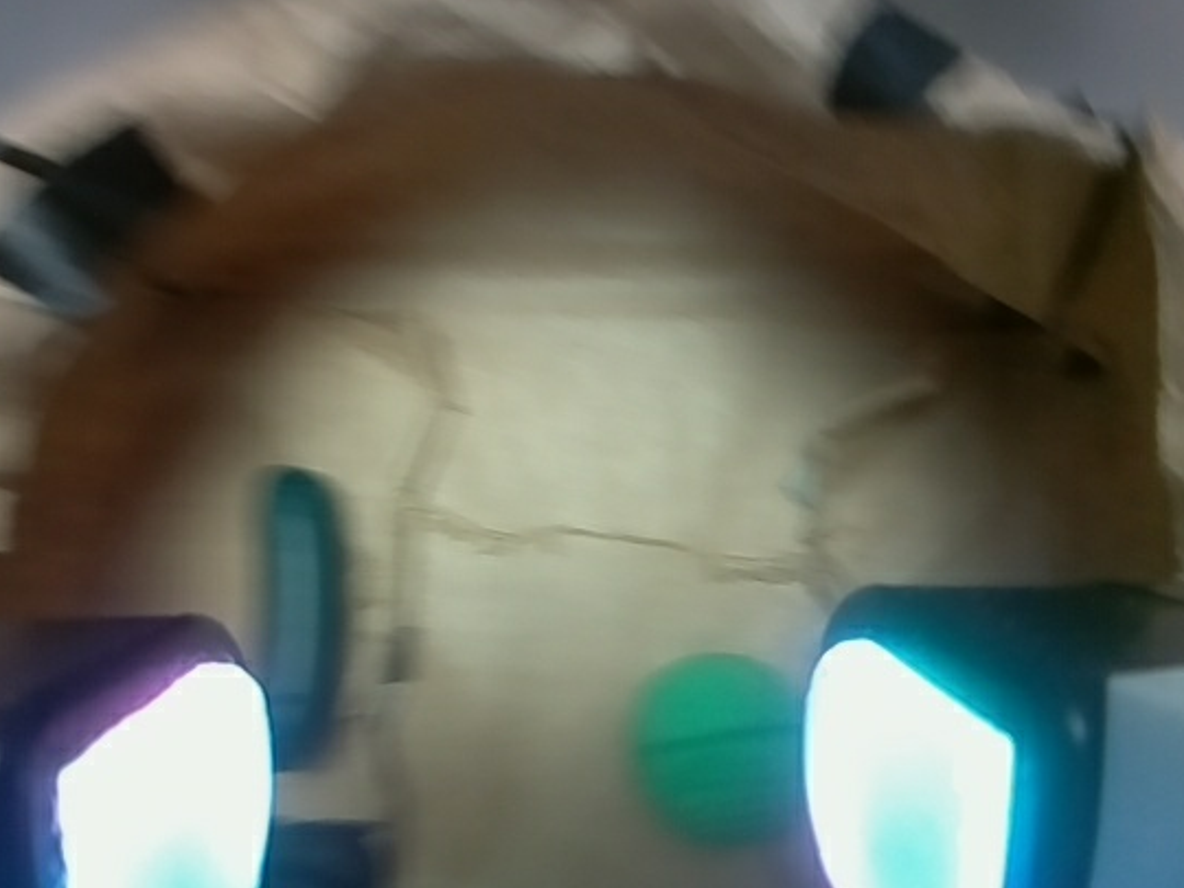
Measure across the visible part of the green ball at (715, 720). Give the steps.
True size ≈ 3.9 cm
Endpoints: (715, 654), (715, 845)
Size in pixels = 845 − 654 = 191 px
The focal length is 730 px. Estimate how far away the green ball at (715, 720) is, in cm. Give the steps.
Depth = focal length × true size ÷ size in pixels = 730 × 3.9 ÷ 191 = 14.9 cm
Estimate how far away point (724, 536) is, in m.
0.183
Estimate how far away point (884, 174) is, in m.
0.112
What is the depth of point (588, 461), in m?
0.193
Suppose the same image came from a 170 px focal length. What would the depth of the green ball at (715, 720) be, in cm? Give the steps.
Depth = focal length × true size ÷ size in pixels = 170 × 3.9 ÷ 191 = 3.5 cm
